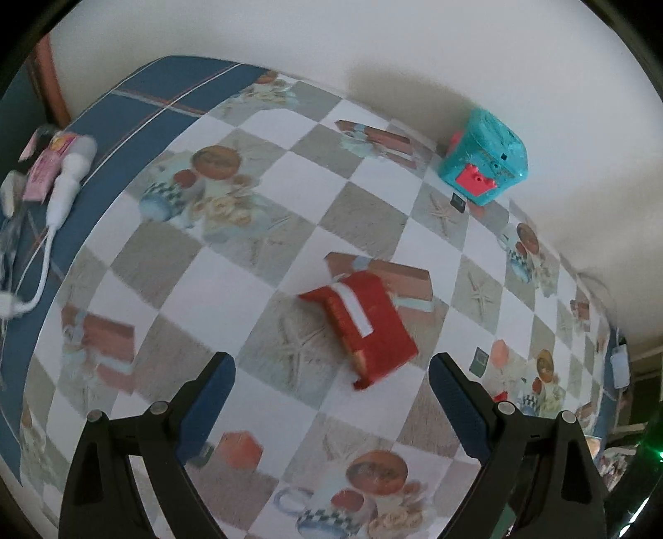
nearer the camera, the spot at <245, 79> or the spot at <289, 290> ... spot at <289, 290>
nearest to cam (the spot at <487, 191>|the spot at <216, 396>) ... spot at <216, 396>
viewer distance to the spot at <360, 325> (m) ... 0.156
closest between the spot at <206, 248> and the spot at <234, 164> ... spot at <206, 248>
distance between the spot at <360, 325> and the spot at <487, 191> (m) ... 0.214
